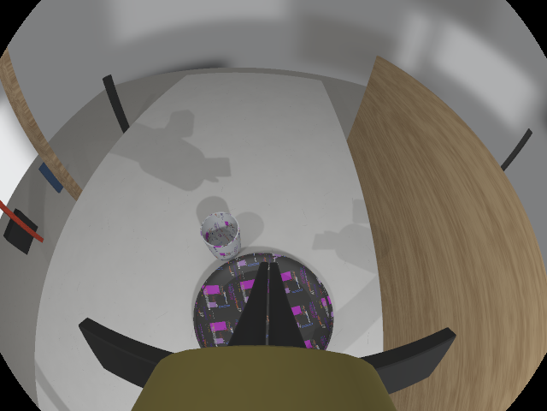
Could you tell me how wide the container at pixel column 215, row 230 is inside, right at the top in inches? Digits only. 2.1
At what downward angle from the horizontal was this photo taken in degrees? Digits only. 55
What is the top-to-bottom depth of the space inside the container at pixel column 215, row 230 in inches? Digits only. 2.3
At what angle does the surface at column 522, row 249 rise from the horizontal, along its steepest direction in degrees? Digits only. 90
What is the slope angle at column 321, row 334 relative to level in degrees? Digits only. 32
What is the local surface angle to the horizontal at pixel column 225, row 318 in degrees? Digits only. 0
